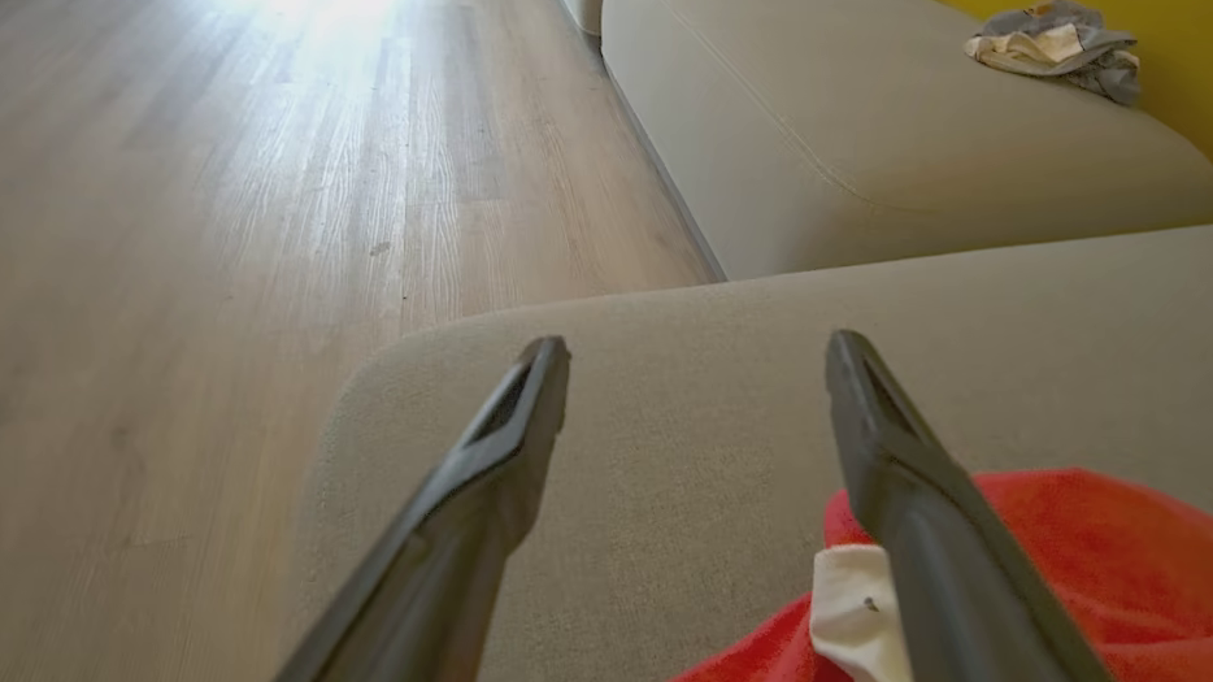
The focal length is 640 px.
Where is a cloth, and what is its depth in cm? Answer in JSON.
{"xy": [1051, 38], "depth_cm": 78.0}
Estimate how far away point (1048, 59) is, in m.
0.77
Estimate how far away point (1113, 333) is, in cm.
42.5
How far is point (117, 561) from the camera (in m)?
0.60
